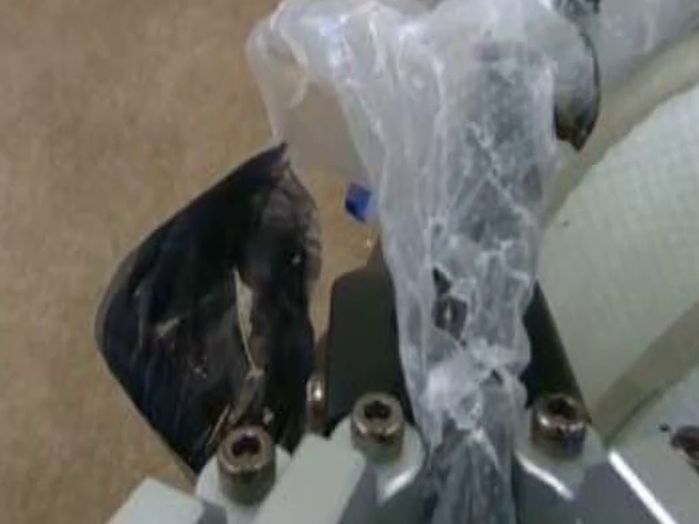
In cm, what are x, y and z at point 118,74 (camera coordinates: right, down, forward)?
(-23.9, -14.7, 68.6)

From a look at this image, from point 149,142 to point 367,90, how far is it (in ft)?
1.836

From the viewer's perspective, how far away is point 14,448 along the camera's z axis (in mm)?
453

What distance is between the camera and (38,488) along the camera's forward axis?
1.446 feet

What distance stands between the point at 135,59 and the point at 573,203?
64.6 centimetres

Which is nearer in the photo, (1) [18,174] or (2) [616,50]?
(2) [616,50]

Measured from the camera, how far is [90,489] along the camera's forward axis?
445mm

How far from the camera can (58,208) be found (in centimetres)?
57.4

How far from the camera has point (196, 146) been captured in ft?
2.092

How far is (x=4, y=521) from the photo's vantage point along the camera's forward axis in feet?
1.399

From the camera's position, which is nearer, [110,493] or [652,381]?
[652,381]

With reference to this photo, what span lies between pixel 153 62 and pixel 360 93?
642 millimetres

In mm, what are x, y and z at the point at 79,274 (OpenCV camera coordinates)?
(-220, 7, 538)

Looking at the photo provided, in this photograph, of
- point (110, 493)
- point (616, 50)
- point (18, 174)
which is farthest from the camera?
point (18, 174)

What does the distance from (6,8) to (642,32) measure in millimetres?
756

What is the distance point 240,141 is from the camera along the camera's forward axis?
25.64 inches

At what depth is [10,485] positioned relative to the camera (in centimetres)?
44.0
